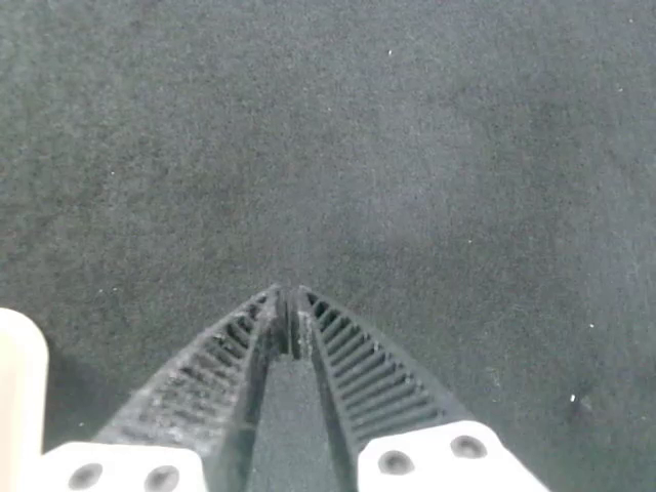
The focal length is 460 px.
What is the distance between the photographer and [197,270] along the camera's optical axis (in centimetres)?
17.5

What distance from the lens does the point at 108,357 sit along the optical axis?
0.541ft

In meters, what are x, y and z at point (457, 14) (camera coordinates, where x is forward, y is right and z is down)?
(0.215, 0.055, -0.107)

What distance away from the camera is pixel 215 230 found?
0.179 metres

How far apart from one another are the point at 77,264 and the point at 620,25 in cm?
27.0

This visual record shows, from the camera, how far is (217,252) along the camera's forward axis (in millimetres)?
177

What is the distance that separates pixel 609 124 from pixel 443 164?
0.287 feet

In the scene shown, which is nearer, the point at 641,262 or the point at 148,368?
the point at 148,368

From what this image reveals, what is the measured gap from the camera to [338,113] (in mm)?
196

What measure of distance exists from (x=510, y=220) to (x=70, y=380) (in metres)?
0.183

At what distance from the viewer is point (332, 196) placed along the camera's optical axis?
189 millimetres

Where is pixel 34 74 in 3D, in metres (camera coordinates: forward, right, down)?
(0.181, -0.119, -0.068)

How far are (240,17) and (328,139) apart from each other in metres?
0.065

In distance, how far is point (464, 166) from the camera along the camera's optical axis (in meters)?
0.202

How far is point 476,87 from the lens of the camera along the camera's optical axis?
0.687 ft

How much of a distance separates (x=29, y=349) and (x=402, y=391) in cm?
13.2

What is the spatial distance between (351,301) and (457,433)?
0.103m

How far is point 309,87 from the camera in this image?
0.644ft

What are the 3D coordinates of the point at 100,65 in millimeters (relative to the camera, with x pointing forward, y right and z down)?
(185, -95, -72)
